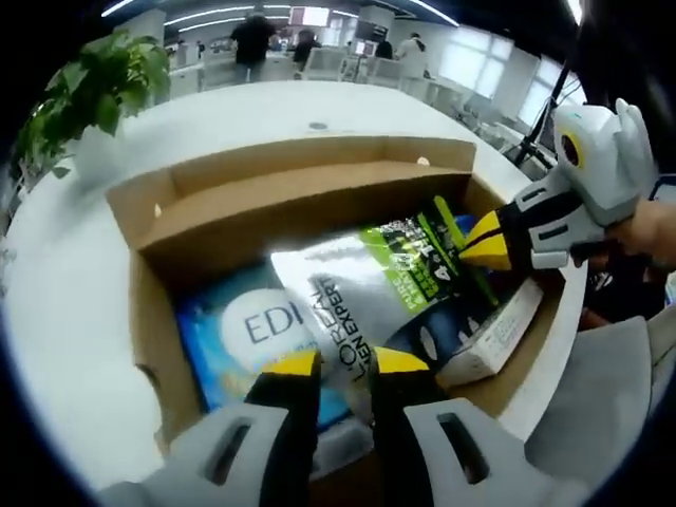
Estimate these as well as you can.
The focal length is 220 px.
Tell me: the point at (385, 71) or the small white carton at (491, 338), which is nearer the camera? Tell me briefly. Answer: Going with the small white carton at (491, 338).
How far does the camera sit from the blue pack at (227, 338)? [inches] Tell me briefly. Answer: Depth: 4.6 inches.
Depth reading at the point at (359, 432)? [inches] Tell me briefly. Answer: The point at (359, 432) sits about 3.9 inches away.
